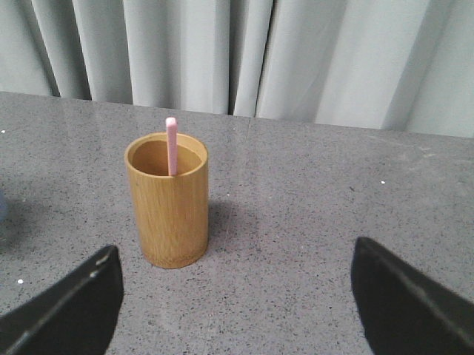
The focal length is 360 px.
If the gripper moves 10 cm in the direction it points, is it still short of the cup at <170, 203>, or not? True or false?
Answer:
True
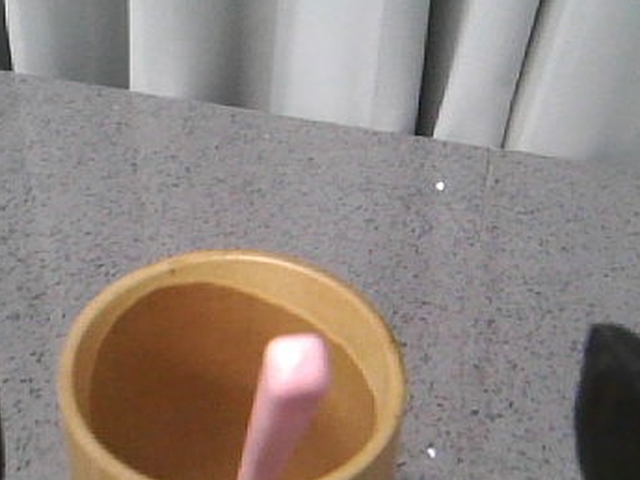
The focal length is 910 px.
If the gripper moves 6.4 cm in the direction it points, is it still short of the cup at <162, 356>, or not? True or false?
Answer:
True
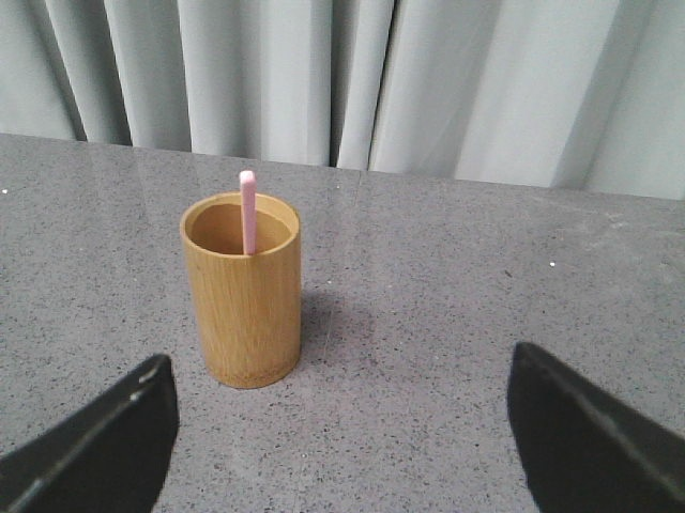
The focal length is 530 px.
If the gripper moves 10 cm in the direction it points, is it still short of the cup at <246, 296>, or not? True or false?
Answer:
True
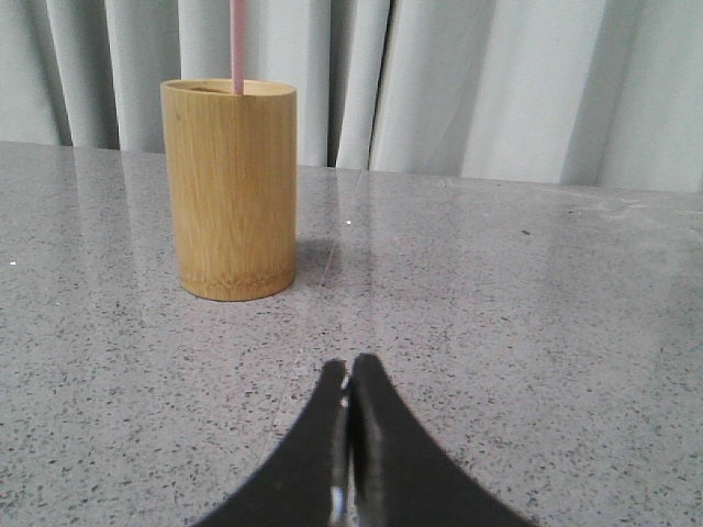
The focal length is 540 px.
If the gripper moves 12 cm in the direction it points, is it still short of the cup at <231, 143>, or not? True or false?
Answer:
True
